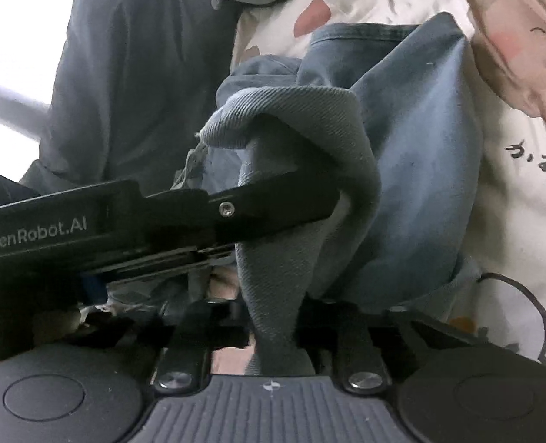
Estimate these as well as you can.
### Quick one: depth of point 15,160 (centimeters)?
Close to 62.0 cm.

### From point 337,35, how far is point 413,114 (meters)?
Straight line: 0.111 m.

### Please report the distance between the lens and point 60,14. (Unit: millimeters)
Estimated at 525 mm.

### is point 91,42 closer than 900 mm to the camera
Yes

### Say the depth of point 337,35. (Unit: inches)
Roughly 10.0 in from the viewpoint.

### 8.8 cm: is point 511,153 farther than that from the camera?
Yes

